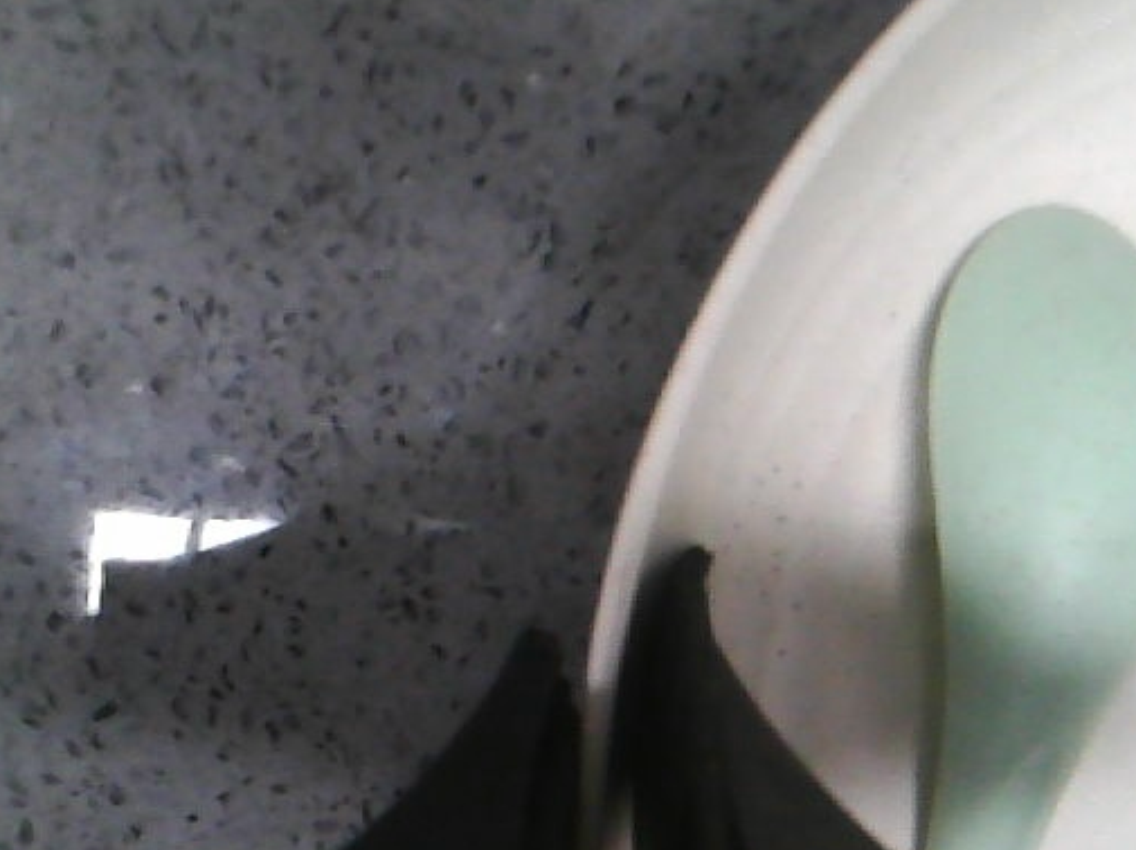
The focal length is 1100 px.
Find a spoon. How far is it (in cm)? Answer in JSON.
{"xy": [1062, 403], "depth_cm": 15.1}
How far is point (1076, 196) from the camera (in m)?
0.148
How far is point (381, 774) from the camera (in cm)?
14.7
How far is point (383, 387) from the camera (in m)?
0.142
